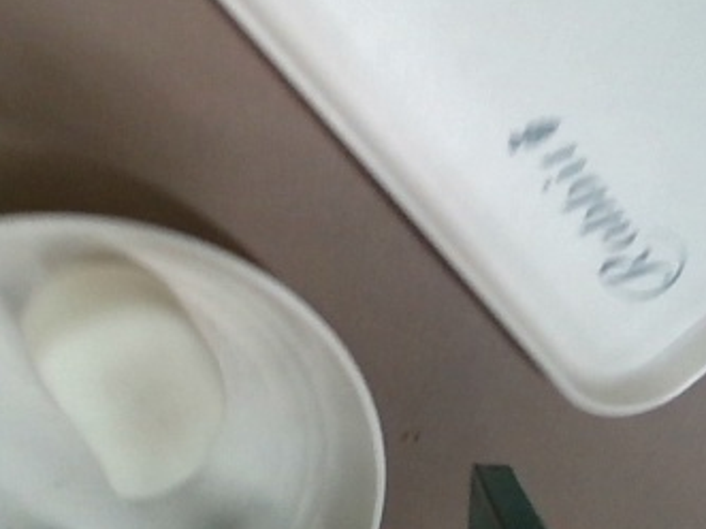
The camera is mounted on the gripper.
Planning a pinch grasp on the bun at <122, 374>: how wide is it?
4.4 cm

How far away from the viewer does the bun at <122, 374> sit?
23.6 cm

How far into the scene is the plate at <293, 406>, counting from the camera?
26.2 cm

